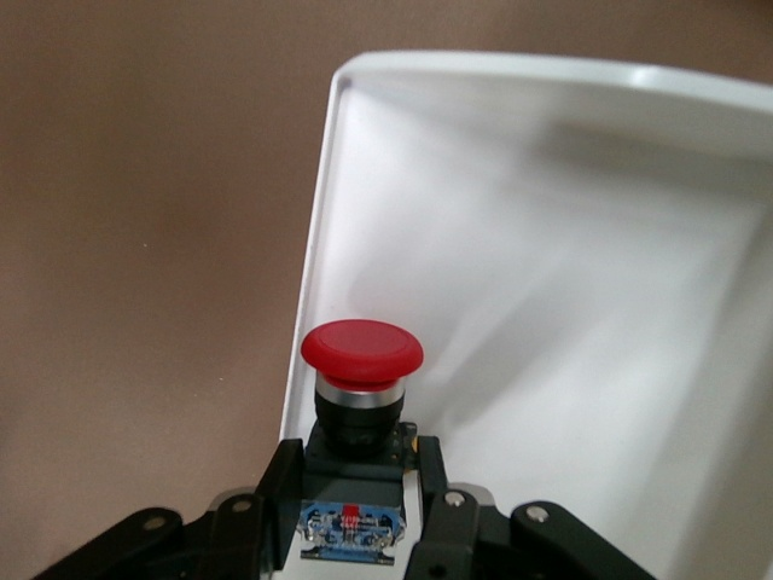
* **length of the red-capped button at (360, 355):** 0.036 m
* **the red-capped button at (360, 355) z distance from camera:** 0.136 m
